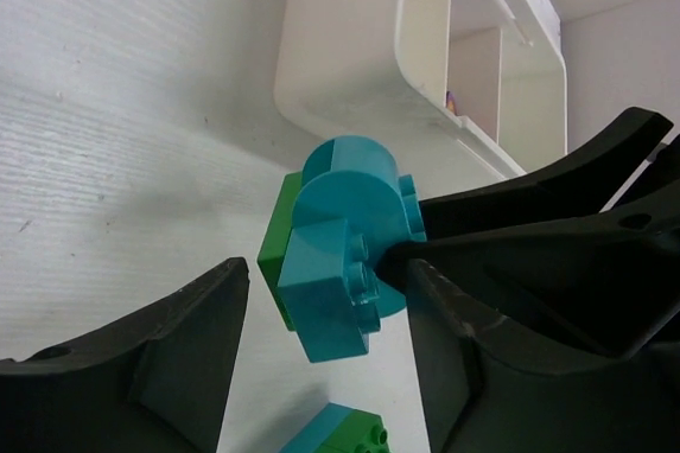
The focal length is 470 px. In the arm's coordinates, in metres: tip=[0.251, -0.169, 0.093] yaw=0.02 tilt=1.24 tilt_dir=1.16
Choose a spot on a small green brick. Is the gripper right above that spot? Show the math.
Small green brick: pixel (272, 251)
Going straight down, the gripper lands at: (332, 268)
Offset right in the picture ~ -0.014 m
Offset up in the picture ~ 0.004 m
Picture right, in the arm's axes = (cos(yaw), sin(yaw)) = (cos(0.02), sin(0.02)) = (1.000, 0.020)
Picture up, in the arm's axes = (-sin(yaw), cos(yaw)) = (-0.020, 1.000)
Move = offset right * picture right + offset up * picture up = -0.014 * (1.000, 0.020) + 0.004 * (-0.020, 1.000) = (-0.014, 0.004) m
Goal = tip + move = (0.251, -0.169) + (-0.014, 0.004) = (0.237, -0.165) m
Length of the move = sqrt((-0.014)**2 + 0.004**2) = 0.015 m
Lined up (within 0.02 m)? 0.015 < 0.02, so yes
